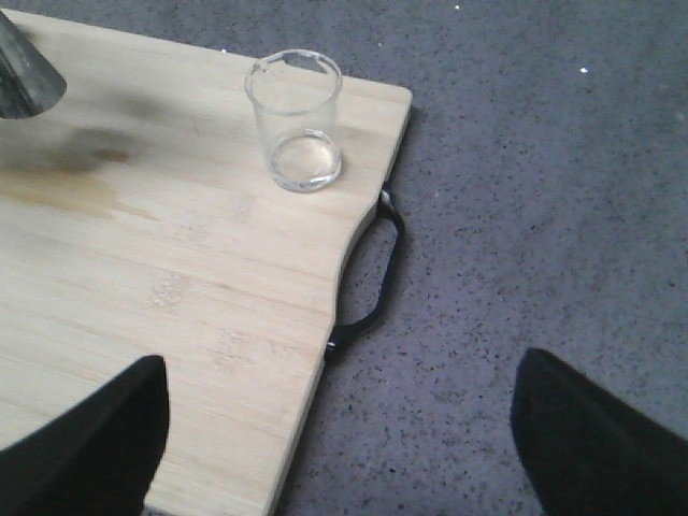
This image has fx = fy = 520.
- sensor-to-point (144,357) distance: 4.4 in
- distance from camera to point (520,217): 12.4 in
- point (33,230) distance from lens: 11.3 in
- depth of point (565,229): 12.2 in
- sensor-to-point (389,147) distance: 12.7 in
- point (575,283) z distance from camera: 11.4 in
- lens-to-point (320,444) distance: 9.4 in
